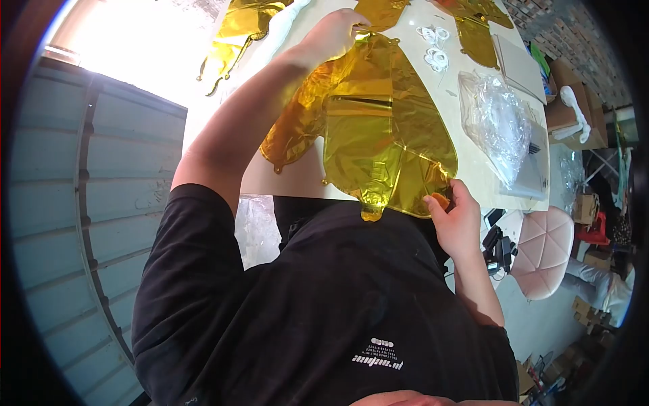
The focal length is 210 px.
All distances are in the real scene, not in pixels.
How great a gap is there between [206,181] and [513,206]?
604mm

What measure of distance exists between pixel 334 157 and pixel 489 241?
76.4 cm

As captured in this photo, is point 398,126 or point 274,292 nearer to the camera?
point 274,292

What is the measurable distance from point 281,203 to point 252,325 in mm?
461

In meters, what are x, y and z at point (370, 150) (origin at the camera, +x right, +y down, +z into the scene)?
(0.080, -0.085, 0.373)

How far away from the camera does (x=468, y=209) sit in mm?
269

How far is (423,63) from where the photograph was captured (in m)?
0.348

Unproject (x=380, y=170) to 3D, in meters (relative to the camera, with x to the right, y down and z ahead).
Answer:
(0.097, -0.046, 0.374)

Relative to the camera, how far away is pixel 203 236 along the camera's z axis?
19.3 centimetres

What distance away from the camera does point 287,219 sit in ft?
1.956

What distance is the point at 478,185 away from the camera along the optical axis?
355 millimetres

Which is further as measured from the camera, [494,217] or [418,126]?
[494,217]

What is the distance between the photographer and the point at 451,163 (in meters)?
0.361

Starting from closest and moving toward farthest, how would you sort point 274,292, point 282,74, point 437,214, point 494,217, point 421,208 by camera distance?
point 274,292, point 282,74, point 437,214, point 421,208, point 494,217

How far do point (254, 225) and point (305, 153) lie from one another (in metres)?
1.031

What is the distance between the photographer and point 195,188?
0.689 feet

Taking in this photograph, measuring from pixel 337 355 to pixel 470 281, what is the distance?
26.7cm

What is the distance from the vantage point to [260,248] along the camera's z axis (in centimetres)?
128.7

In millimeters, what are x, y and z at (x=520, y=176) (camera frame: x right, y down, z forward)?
(447, -46, 323)

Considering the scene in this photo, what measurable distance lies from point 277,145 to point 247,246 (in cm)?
111.4

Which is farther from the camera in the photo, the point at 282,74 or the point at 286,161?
the point at 286,161

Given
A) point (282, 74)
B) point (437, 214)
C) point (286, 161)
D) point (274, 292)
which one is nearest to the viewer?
point (274, 292)

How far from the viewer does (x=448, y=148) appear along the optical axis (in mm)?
359
